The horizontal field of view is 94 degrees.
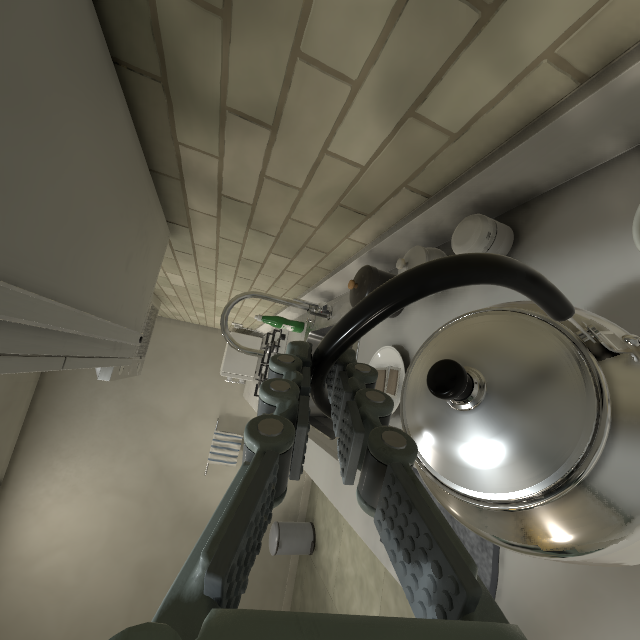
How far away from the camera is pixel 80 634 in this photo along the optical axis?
7.571ft

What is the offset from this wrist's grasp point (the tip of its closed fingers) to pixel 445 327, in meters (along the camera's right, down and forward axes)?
(0.087, -0.024, 0.058)

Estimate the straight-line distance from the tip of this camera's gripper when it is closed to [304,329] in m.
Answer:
1.203

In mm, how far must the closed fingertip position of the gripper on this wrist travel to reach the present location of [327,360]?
16

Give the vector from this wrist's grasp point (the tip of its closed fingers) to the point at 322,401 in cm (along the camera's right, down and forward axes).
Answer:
(0.1, 1.5, 1.2)

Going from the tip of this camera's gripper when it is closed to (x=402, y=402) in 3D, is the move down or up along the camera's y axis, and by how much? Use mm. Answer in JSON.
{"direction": "down", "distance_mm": 30}

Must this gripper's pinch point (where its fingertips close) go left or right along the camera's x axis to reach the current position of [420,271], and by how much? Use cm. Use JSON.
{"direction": "right", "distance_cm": 3.8}

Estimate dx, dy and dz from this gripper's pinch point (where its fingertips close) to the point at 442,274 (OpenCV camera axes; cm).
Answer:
(4.4, -4.5, -3.9)

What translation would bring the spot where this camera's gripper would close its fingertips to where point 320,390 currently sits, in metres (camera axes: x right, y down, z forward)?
(0.000, 0.007, 0.005)

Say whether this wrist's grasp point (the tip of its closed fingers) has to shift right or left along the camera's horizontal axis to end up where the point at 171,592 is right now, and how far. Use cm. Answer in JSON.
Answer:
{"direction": "left", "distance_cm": 2.6}

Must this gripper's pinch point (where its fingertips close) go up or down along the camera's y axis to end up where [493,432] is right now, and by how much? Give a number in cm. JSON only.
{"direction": "down", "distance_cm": 2.6}

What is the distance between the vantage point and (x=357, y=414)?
0.102m

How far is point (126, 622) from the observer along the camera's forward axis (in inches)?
94.92

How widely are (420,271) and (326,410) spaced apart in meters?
0.093

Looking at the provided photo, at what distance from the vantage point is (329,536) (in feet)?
8.040

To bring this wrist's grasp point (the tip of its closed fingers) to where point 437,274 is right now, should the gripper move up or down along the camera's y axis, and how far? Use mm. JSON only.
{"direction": "up", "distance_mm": 45}

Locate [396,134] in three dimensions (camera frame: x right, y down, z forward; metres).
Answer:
(0.095, -0.230, 0.368)

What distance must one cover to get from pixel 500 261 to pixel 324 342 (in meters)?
0.077

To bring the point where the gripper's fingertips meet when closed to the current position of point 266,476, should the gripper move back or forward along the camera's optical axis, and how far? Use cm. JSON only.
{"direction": "back", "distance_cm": 7.5}
